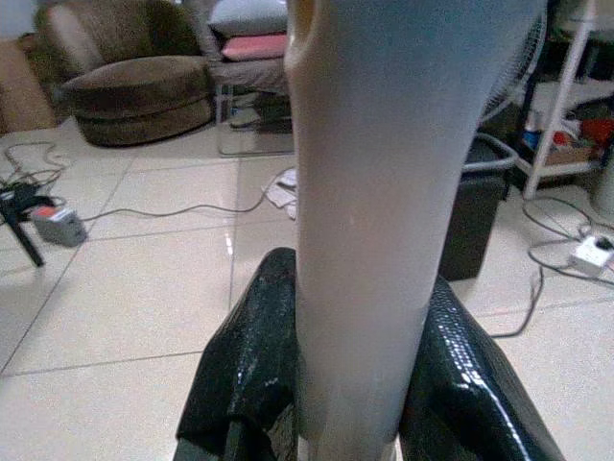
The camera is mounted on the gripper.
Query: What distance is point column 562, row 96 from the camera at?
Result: 1107 mm.
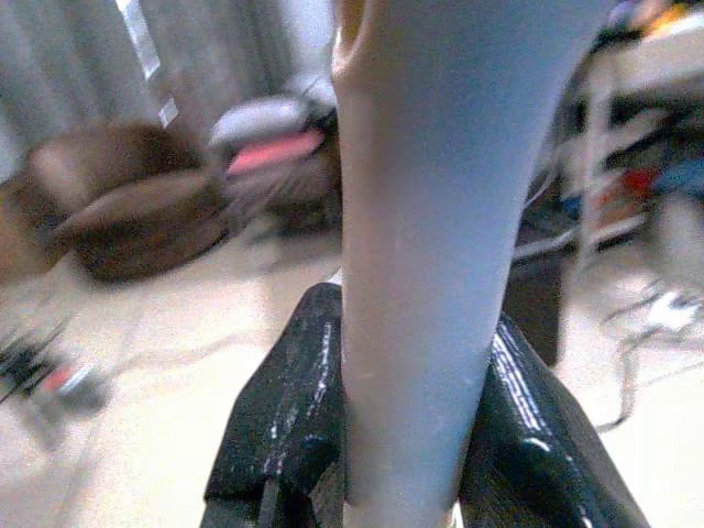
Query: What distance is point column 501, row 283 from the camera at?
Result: 57 mm.
